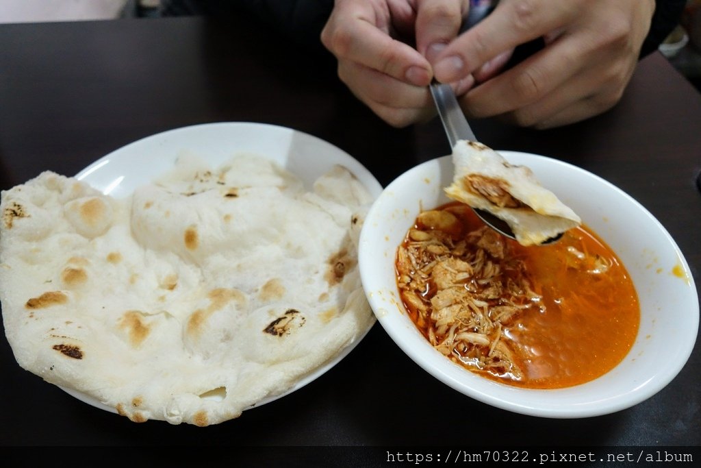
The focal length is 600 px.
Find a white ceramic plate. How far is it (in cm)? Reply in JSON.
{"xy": [218, 153], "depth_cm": 36.9}
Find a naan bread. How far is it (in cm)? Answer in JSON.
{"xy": [508, 194], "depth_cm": 27.5}
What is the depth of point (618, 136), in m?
0.392
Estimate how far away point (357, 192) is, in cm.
32.7
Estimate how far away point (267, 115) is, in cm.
41.8
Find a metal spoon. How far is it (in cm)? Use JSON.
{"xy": [465, 132], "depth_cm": 31.9}
